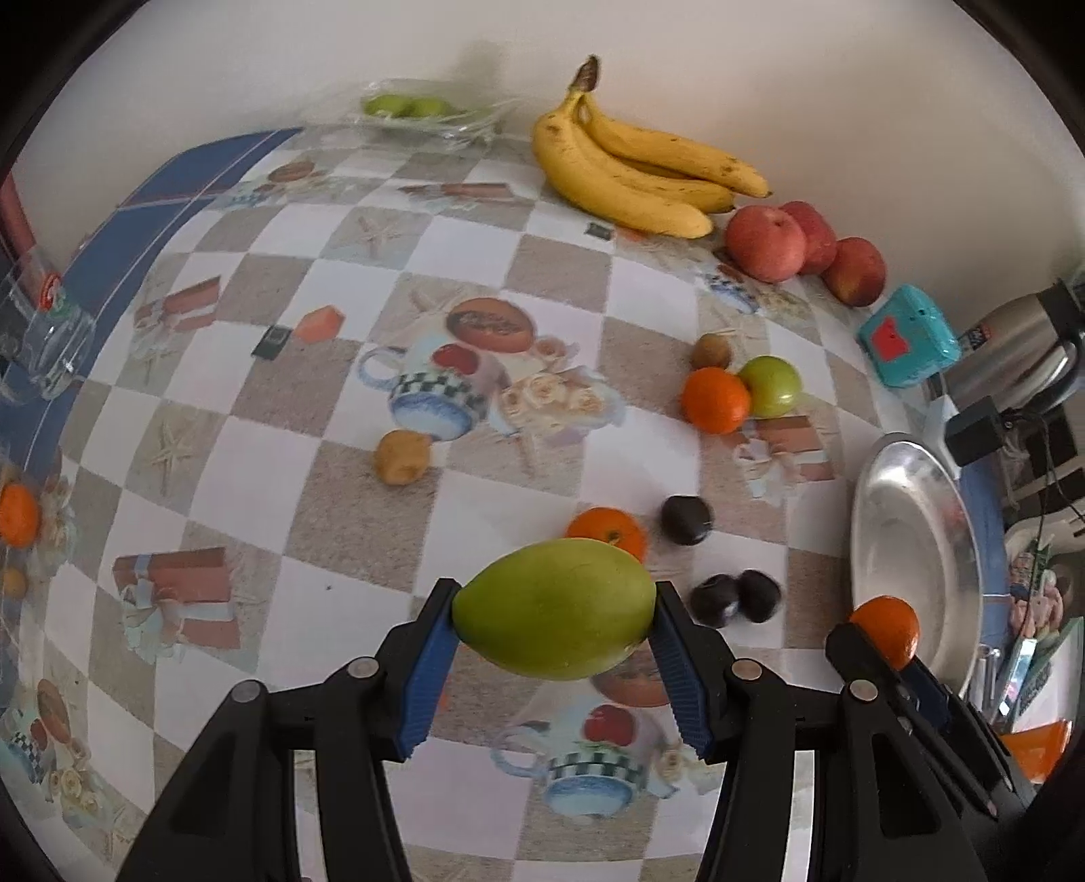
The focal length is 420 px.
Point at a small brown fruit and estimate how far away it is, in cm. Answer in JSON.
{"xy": [403, 458], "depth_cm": 17.1}
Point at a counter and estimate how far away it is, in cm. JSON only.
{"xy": [338, 489], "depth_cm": 18.0}
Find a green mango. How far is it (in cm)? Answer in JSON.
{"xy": [553, 607], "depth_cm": 9.1}
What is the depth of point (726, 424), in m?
0.210
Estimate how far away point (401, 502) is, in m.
0.184
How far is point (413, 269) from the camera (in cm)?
23.2
